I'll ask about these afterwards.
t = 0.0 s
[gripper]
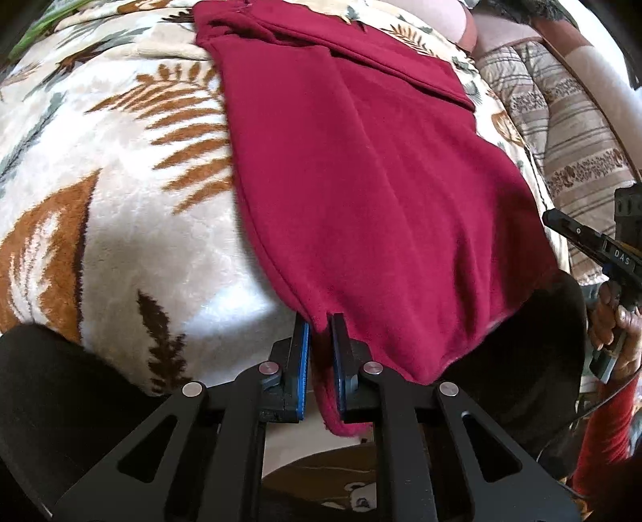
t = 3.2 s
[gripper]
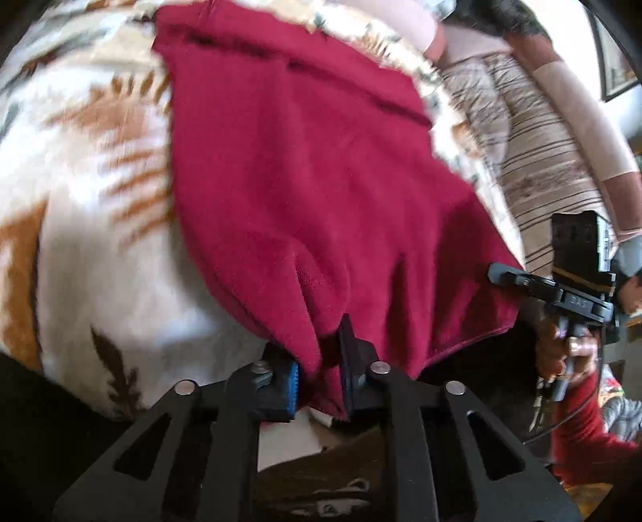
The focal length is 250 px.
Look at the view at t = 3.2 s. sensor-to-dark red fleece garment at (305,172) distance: 16.3 cm
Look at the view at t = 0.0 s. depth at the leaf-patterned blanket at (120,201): 10.5 cm
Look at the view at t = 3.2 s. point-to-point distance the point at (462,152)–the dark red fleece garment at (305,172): 44.7 cm
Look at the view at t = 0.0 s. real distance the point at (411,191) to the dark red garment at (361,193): 5.6 cm
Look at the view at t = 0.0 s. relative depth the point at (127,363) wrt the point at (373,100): -8.5 cm
